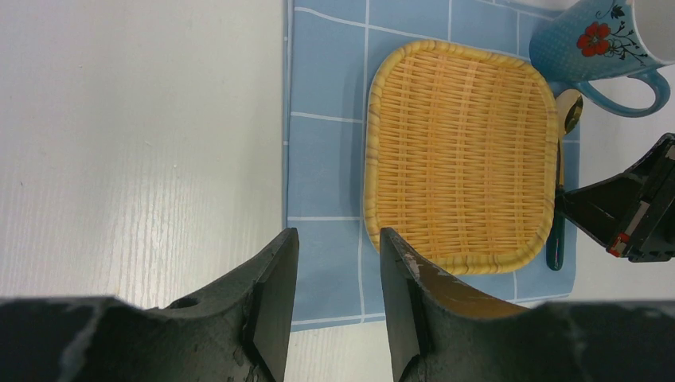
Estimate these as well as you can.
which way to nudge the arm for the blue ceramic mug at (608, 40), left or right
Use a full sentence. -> To grasp the blue ceramic mug at (608, 40), the jaws have to slide right.
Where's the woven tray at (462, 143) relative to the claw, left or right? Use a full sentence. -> Relative to the end effector, the woven tray at (462, 143) falls on the right.
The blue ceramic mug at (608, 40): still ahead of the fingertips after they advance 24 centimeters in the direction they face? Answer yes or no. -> no
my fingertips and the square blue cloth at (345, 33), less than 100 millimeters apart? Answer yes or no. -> no
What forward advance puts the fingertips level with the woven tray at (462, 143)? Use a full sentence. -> In the gripper's forward direction, the gap from the tips to the woven tray at (462, 143) measures 0.155 meters.
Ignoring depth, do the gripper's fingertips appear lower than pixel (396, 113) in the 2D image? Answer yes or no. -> Yes.
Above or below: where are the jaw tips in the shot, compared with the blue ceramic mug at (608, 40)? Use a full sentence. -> In the shot, the jaw tips are below the blue ceramic mug at (608, 40).
